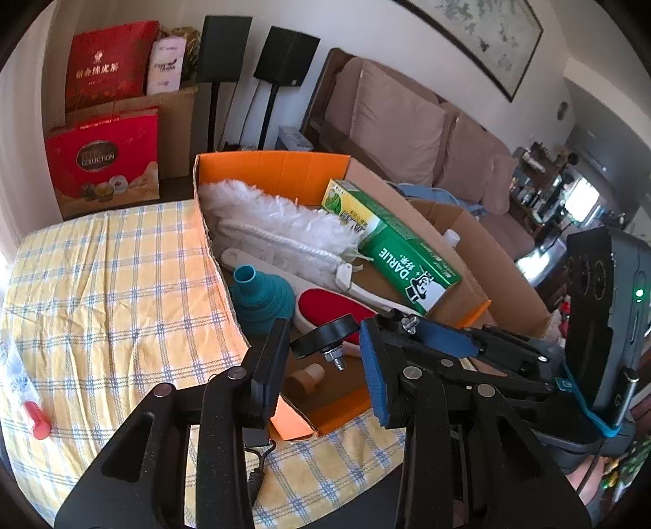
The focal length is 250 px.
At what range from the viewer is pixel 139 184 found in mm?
464

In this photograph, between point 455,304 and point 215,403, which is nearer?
point 215,403

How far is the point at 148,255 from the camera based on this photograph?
0.237 m

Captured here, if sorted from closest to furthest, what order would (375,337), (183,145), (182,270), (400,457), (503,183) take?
1. (375,337)
2. (400,457)
3. (182,270)
4. (183,145)
5. (503,183)

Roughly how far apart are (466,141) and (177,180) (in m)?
1.288

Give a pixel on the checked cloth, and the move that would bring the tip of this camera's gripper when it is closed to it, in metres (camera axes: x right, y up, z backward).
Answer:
[122,285], offset (-0.212, 0.014, -0.072)

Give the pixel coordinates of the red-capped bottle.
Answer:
[34,420]

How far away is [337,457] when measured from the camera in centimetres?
16.5

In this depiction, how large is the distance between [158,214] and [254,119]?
2.475 ft

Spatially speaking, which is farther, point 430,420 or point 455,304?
point 455,304

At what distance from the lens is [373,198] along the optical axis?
34.2 centimetres

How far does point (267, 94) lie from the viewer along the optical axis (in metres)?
0.778

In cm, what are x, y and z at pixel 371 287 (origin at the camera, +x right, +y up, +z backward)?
(5.9, -2.6, -29.6)

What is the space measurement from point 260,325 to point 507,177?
1839 mm

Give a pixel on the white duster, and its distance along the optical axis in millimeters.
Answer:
(285, 227), 256 millimeters

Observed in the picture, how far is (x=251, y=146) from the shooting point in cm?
91.3

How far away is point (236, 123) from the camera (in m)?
0.815

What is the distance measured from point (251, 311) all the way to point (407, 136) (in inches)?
36.50

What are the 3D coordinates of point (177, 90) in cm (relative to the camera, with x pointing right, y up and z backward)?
(-37.3, 44.9, -44.2)

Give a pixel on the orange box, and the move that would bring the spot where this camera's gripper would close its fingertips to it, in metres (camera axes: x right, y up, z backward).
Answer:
[276, 171], offset (-0.059, 0.156, -0.171)

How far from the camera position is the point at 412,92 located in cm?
77.7

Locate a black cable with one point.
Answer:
[254, 471]
